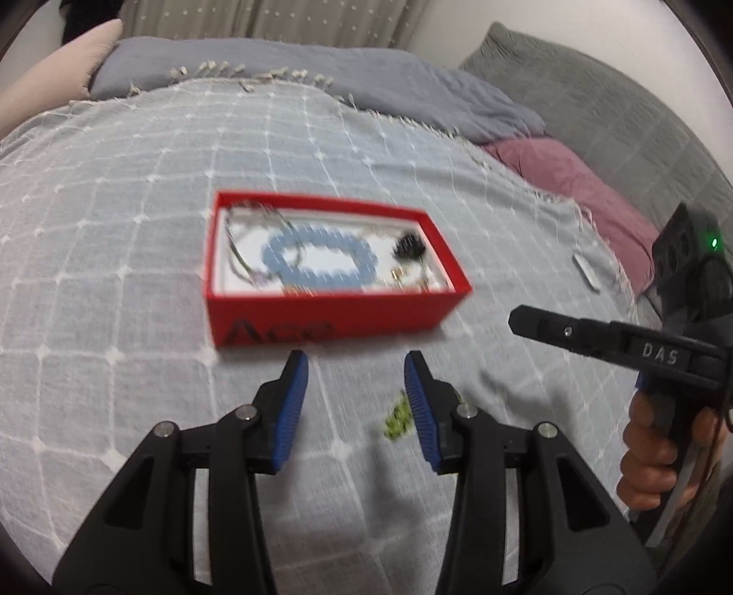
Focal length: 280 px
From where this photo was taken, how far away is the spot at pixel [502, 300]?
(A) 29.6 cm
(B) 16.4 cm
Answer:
(A) 29.6 cm
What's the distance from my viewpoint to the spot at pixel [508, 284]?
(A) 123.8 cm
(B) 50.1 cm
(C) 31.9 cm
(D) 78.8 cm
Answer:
(C) 31.9 cm
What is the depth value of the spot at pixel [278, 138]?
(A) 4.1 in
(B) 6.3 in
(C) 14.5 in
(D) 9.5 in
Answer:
(C) 14.5 in
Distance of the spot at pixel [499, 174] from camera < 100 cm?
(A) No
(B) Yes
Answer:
(B) Yes
